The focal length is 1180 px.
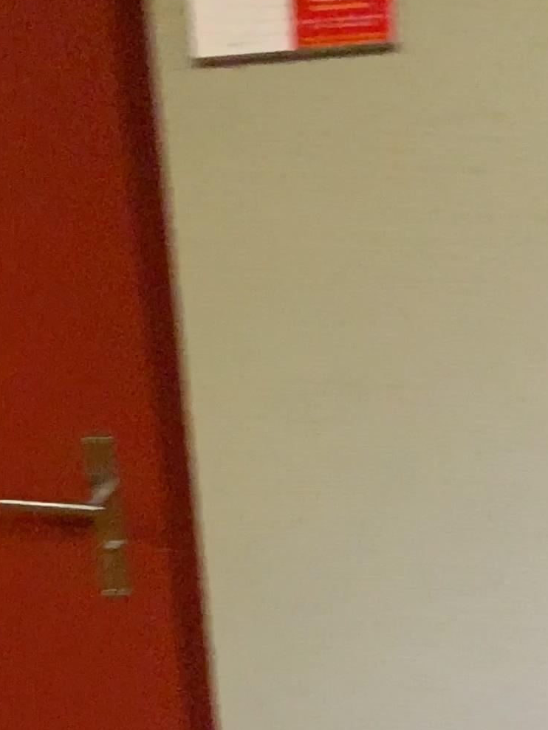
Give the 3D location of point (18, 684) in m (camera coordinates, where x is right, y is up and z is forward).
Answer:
(-0.35, -0.44, 1.57)

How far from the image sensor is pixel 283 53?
126 centimetres

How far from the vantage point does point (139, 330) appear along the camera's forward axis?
4.62 feet

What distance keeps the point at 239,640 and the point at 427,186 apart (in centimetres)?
61

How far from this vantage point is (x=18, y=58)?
4.41 feet

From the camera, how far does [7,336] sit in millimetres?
1433

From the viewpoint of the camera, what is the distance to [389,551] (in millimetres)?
1393

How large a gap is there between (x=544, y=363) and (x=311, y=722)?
1.80ft

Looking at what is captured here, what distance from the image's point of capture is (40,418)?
57.4 inches

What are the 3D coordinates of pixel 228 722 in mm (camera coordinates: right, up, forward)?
(-60, -474, 1524)

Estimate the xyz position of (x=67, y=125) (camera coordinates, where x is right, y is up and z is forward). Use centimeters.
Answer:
(-23, 27, 135)

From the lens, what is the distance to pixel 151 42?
132 cm

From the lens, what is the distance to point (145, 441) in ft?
4.73

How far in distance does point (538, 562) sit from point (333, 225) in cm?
46

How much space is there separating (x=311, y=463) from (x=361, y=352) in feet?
0.49

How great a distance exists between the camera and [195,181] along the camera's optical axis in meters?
1.33
